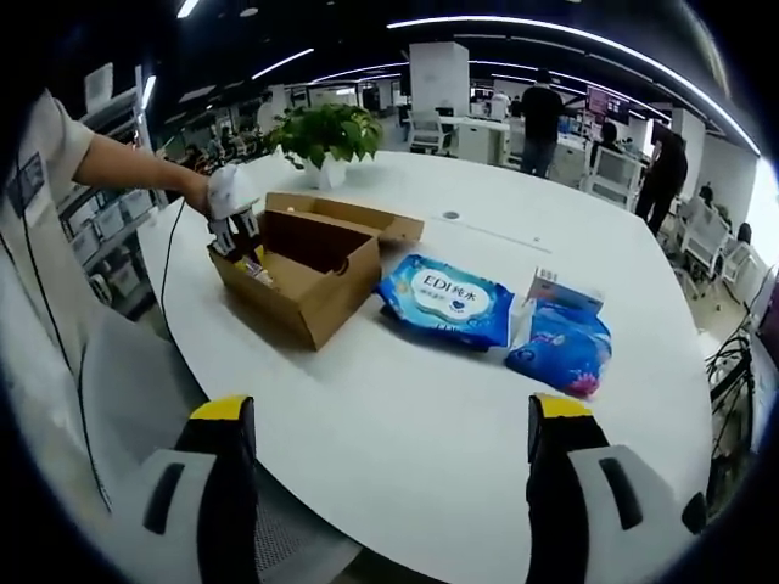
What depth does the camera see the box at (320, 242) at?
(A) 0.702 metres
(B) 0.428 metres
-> (B) 0.428 metres
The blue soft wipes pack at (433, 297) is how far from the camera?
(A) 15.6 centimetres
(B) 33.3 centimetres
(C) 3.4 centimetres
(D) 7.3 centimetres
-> (B) 33.3 centimetres
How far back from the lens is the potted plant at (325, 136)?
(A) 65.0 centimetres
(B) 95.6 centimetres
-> (A) 65.0 centimetres
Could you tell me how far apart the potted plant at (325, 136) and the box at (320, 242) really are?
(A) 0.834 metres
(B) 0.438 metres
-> (B) 0.438 metres
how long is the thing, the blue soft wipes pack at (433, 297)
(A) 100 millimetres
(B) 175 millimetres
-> (B) 175 millimetres
